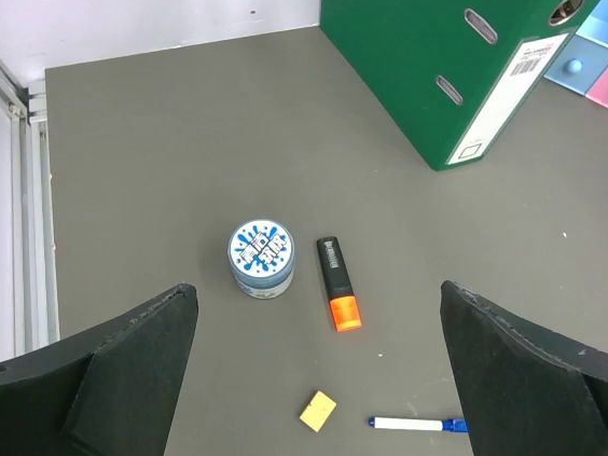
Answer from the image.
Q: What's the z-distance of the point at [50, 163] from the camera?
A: 51.6 centimetres
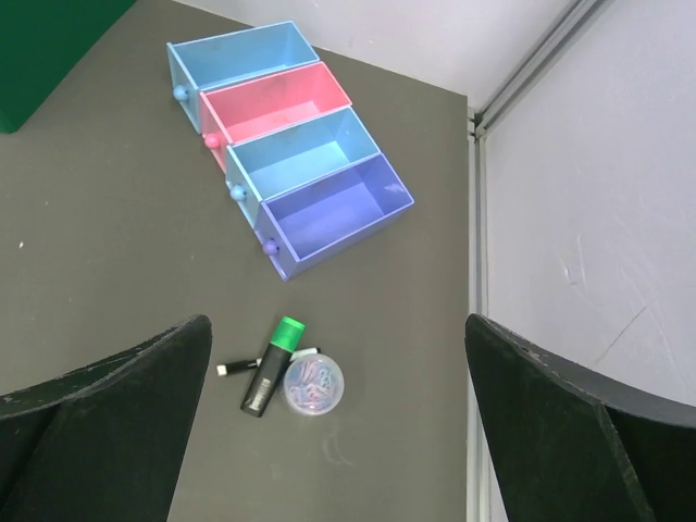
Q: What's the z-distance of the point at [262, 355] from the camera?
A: 46.4 centimetres
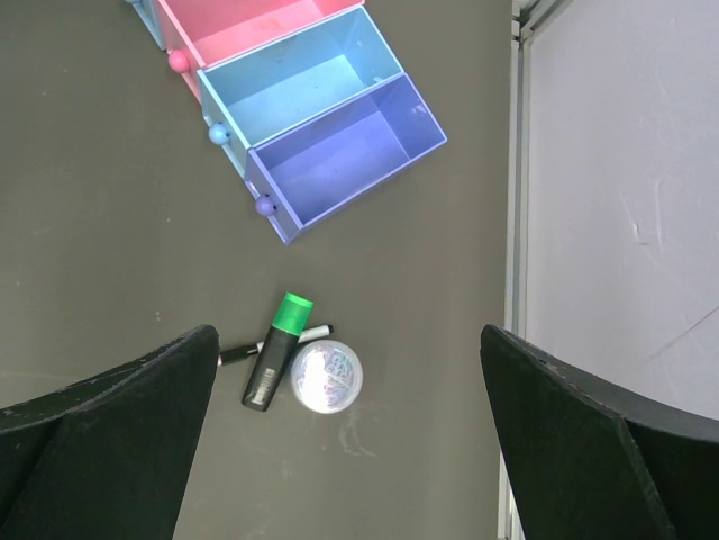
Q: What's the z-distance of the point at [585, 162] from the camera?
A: 47.0 centimetres
